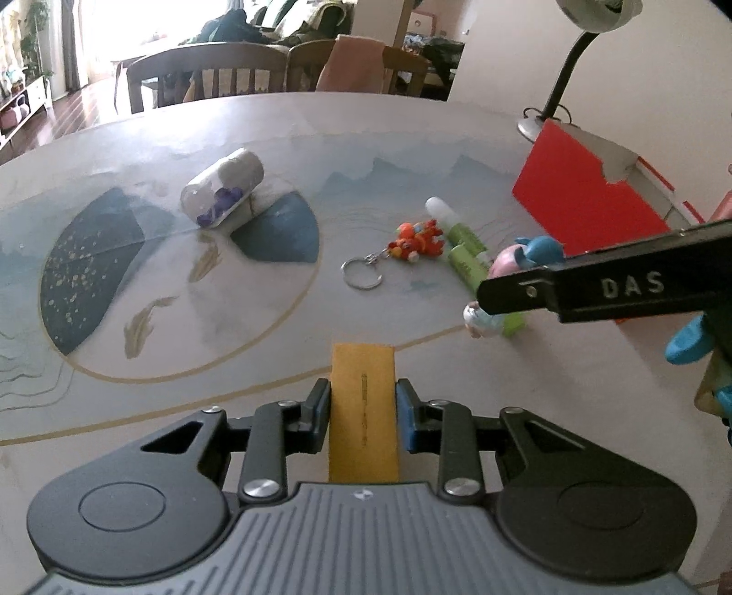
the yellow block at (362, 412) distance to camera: 12.8cm.
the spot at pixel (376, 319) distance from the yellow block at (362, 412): 10.2cm.
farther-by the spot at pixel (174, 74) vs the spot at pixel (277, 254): 40.1cm.
